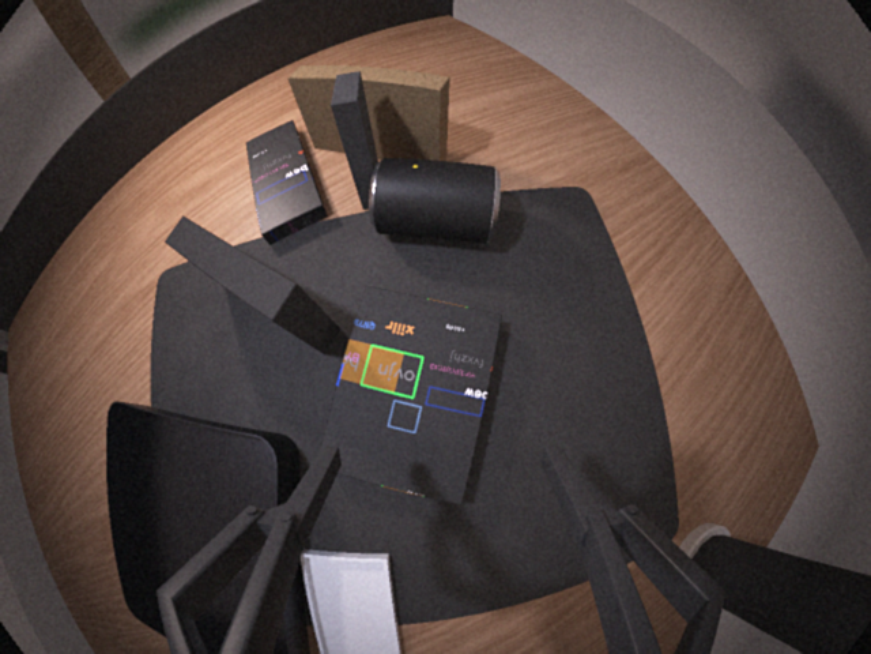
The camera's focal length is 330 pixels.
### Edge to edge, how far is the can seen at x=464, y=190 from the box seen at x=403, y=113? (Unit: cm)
Approximately 3.1 cm

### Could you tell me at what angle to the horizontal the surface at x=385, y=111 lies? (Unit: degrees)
Approximately 90 deg

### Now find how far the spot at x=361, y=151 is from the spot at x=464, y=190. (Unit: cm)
Approximately 9.5 cm

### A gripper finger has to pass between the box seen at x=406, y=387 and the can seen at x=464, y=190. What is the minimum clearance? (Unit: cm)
Approximately 5.3 cm

